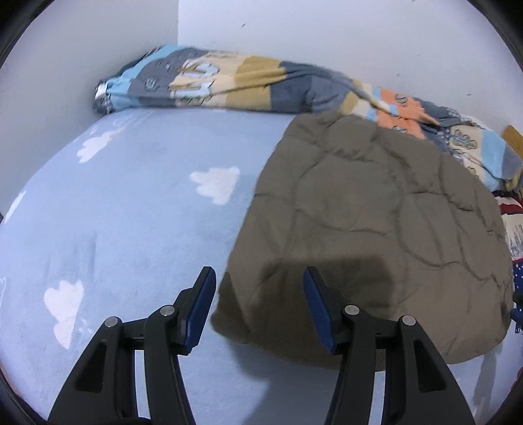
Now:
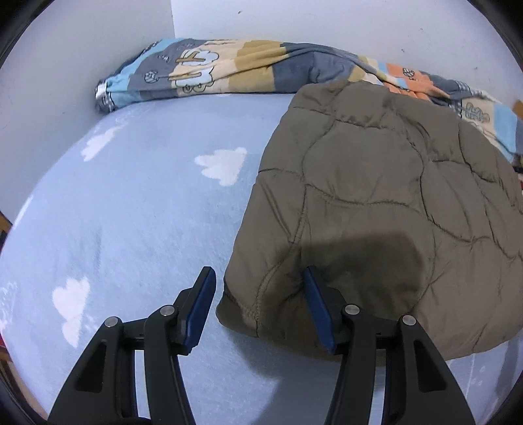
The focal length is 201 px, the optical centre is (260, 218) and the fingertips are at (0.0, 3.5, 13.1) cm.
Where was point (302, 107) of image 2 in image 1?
[295, 136]
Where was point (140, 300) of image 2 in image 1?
[135, 309]
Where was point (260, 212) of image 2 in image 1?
[252, 232]
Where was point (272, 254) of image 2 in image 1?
[261, 271]
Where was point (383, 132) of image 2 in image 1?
[368, 165]
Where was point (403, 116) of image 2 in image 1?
[388, 150]
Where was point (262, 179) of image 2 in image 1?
[257, 203]
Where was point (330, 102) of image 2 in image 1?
[322, 134]
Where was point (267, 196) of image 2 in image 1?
[260, 218]
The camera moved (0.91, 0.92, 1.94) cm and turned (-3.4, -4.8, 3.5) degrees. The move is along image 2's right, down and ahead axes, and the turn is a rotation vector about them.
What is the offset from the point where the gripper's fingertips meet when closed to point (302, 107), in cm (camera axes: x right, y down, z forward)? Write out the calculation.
Same point in image 1: (295, 136)
Lens distortion: too large to triangulate
Depth by eye ≈ 18.6 cm
Right of the camera ≈ 4.5 cm
Down from the camera ≈ -11.7 cm
Offset = (right, down, depth) − fingertips = (4.5, -11.7, 18.6) − (0.0, 3.5, 13.1) = (4.5, -15.2, 5.5) cm
Is that point where the fingertips would close? no
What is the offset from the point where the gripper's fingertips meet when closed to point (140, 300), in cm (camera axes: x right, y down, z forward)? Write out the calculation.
Same point in image 1: (135, 309)
Lens distortion: too large to triangulate
Depth by eye ≈ 16.7 cm
Right of the camera ≈ -12.2 cm
Down from the camera ≈ 8.4 cm
Offset = (right, down, depth) − fingertips = (-12.2, 8.4, 16.7) − (0.0, 3.5, 13.1) = (-12.2, 4.9, 3.6) cm
Is that point where the fingertips would close? no
